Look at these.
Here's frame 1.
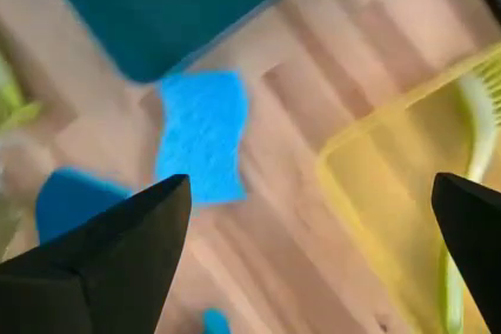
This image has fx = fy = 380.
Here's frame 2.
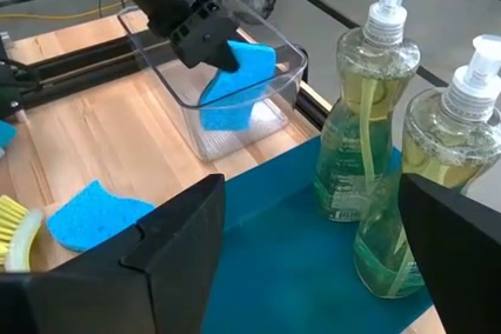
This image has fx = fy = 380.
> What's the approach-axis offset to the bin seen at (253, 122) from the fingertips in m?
0.324 m.
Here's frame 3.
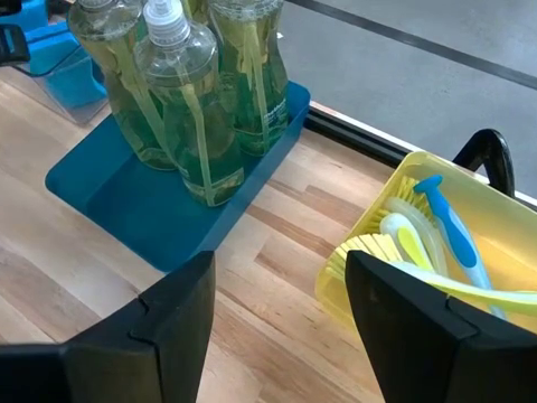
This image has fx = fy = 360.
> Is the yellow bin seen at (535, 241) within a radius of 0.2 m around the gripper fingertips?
No.
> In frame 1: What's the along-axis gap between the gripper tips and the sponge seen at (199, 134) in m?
0.178 m.
